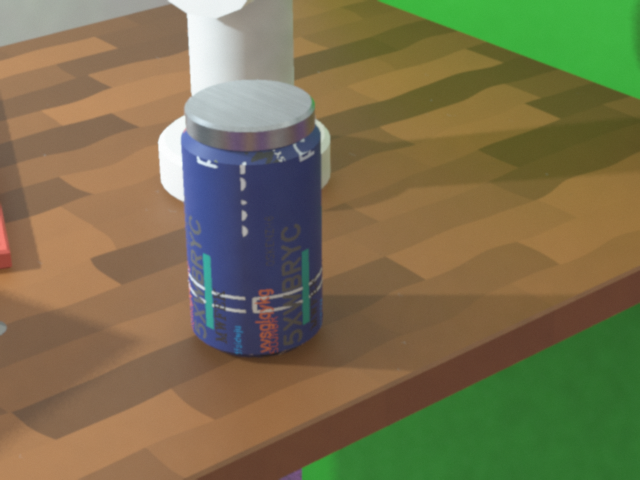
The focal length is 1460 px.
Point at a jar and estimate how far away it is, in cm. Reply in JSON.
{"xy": [253, 216], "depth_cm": 80.7}
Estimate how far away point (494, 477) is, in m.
1.512
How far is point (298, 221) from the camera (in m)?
0.820
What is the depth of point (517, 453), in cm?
147.0
